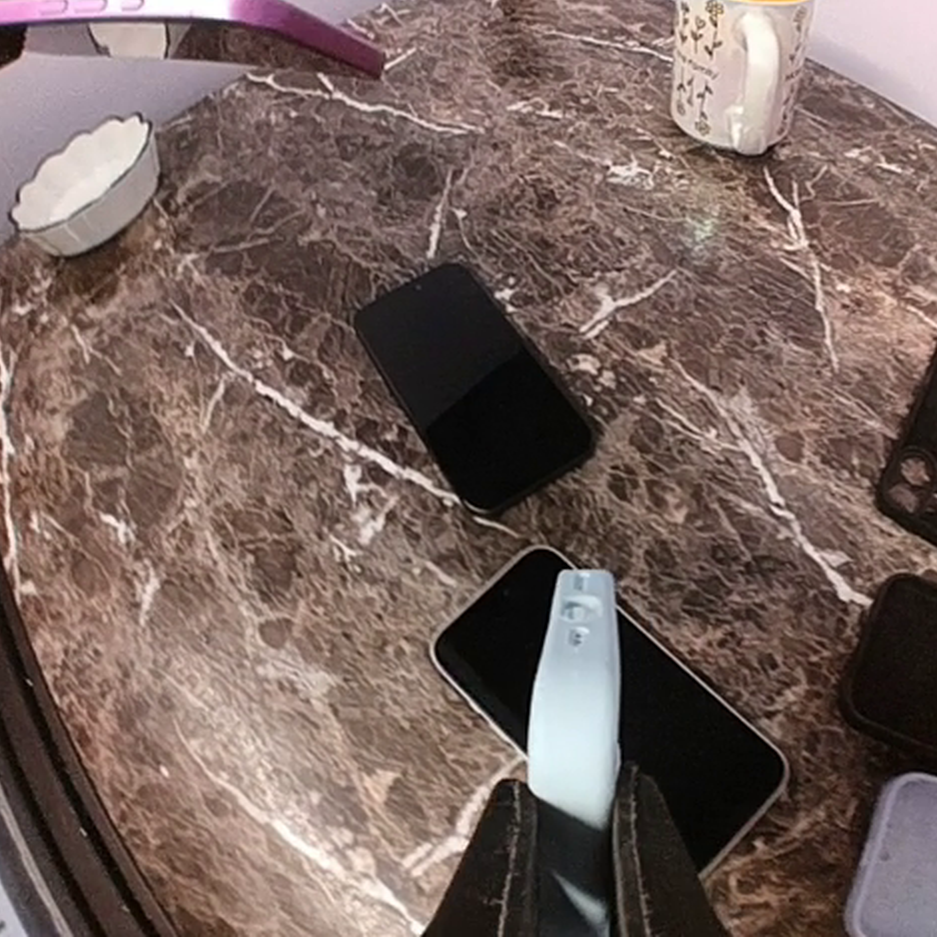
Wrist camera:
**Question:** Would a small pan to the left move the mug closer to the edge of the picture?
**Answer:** yes

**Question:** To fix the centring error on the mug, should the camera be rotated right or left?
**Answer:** right

